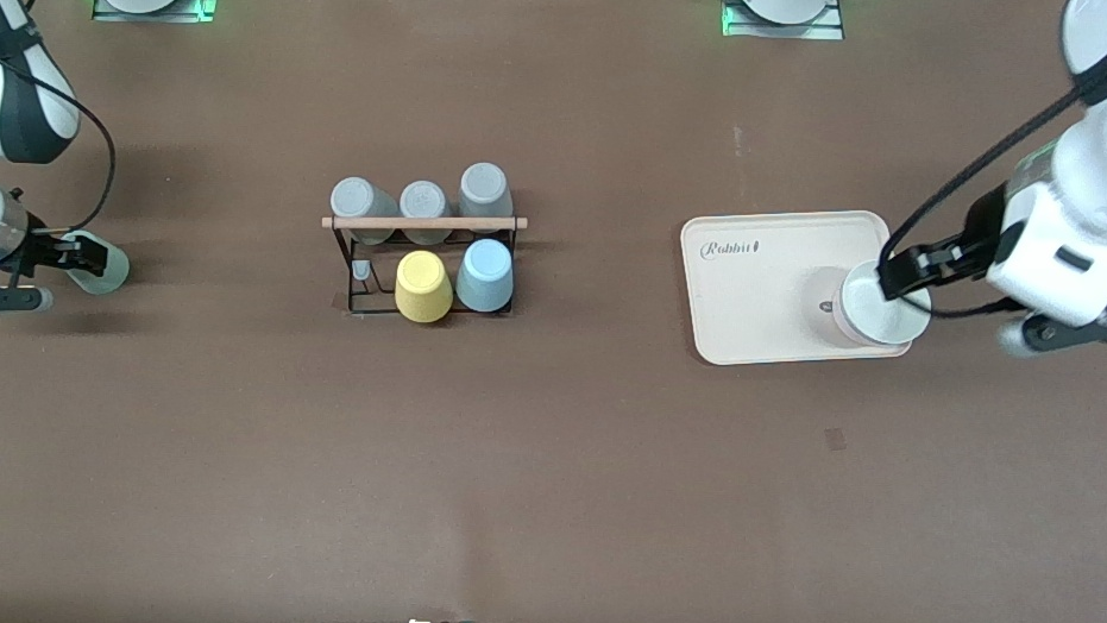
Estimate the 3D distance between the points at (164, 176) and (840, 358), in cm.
101.8
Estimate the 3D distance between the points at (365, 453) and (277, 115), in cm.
54.4
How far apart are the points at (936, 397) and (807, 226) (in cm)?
29.0
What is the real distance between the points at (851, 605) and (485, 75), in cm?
90.0
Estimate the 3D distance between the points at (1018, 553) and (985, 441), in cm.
14.3
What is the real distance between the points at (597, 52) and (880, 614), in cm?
88.8
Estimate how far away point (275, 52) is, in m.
1.252
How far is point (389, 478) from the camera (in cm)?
103.1
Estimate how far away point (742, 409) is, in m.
1.060
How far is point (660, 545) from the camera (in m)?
1.003
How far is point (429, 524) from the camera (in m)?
1.011
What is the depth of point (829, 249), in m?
1.131
